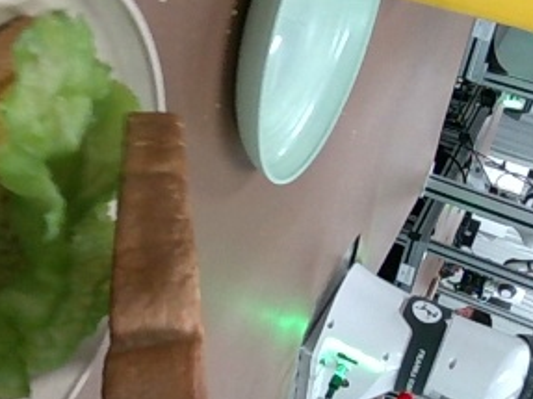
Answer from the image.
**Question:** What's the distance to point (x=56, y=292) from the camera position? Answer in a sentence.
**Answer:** The depth is 0.209 m.

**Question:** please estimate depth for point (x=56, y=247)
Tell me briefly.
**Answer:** Estimated at 0.211 m.

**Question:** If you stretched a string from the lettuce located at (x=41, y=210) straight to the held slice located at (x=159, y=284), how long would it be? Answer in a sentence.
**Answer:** I'd say 0.075 m.

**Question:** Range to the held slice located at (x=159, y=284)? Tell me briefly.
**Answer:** Roughly 0.147 m.

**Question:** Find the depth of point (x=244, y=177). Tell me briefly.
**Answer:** Close to 0.486 m.

